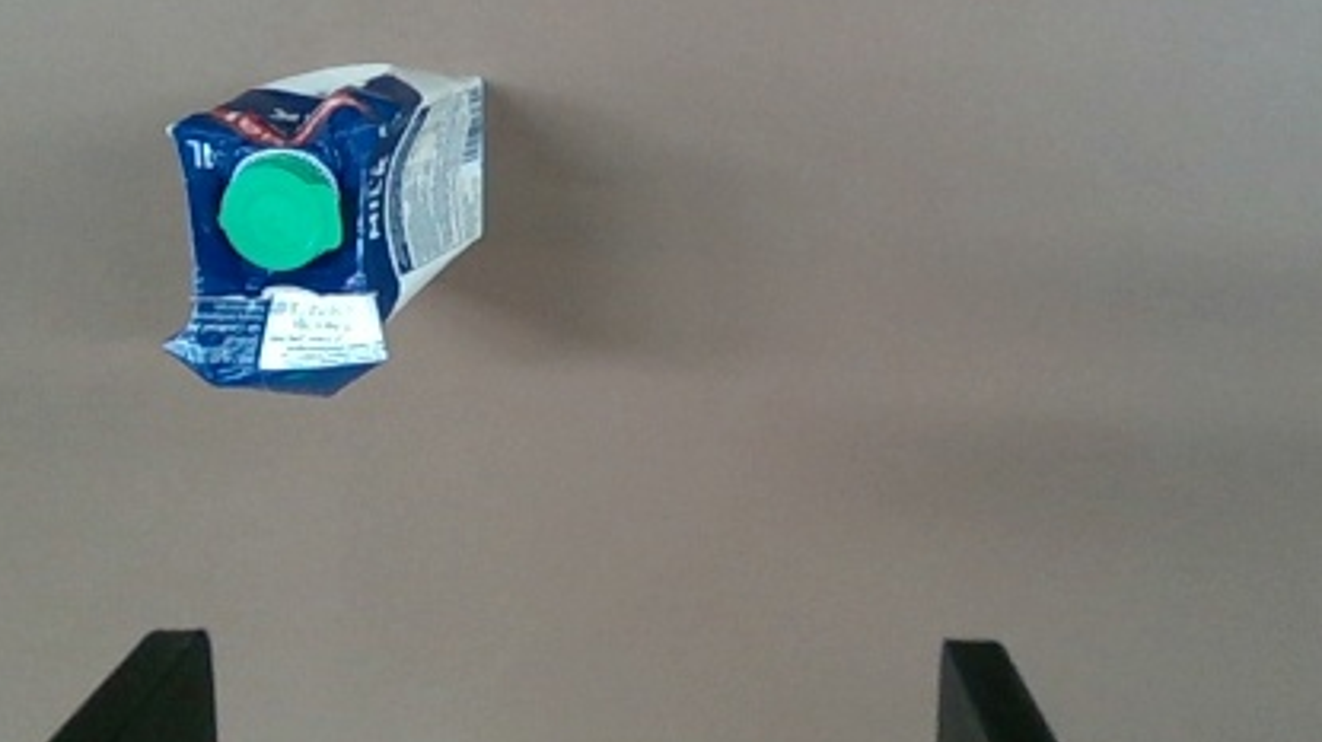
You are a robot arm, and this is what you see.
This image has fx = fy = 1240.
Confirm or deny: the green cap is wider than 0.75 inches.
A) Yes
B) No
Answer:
A
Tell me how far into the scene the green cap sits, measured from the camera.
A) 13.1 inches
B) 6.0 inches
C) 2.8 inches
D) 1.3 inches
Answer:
A
